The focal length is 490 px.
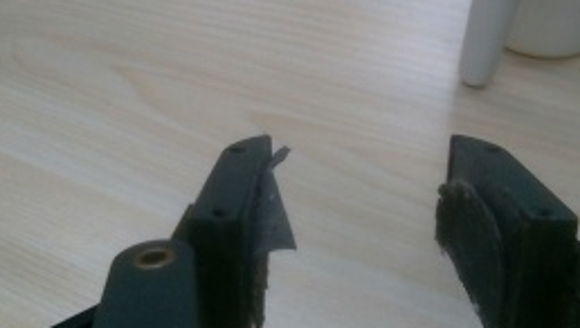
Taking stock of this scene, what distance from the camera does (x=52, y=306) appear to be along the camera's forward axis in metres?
0.181

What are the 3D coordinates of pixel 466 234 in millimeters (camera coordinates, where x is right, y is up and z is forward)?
(32, -13, 88)

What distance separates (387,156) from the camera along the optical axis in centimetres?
21.6

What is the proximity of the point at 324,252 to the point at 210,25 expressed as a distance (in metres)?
0.162

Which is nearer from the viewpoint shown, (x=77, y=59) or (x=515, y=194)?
(x=515, y=194)

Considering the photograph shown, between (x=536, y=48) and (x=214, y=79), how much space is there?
167 mm

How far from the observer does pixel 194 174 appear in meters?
0.216

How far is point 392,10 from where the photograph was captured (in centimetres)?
28.7

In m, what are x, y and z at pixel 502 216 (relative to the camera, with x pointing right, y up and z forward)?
(0.034, -0.009, 0.077)

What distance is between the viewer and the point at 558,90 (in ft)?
0.772

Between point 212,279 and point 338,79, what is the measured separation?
0.187 metres

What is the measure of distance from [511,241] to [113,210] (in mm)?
170

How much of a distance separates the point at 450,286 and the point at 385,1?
18.6 cm

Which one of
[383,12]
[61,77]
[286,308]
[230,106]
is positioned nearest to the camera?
[286,308]

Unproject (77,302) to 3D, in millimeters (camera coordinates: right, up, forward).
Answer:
(-76, -50, 182)

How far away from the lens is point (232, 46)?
272 mm

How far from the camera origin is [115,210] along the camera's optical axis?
0.677ft

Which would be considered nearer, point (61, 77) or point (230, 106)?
point (230, 106)

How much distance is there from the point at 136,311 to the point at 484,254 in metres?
0.055

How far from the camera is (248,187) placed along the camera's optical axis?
8.3cm

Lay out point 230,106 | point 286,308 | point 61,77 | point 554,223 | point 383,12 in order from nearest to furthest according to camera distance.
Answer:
point 554,223 → point 286,308 → point 230,106 → point 61,77 → point 383,12

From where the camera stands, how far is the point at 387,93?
0.242 meters

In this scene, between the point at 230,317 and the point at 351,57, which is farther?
the point at 351,57
